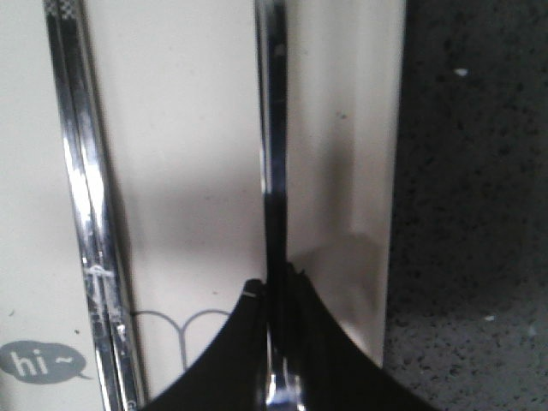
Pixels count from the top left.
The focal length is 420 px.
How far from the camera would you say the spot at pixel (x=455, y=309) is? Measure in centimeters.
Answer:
13.2cm.
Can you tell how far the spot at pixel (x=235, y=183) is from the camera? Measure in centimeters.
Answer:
12.2cm.
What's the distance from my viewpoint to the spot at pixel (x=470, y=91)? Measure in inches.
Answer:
4.4in.
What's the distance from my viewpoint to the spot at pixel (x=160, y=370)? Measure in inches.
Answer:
5.7in.
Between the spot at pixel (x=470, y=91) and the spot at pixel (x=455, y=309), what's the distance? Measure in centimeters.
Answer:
6.6cm.
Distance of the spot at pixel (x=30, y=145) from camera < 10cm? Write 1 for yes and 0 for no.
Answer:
0
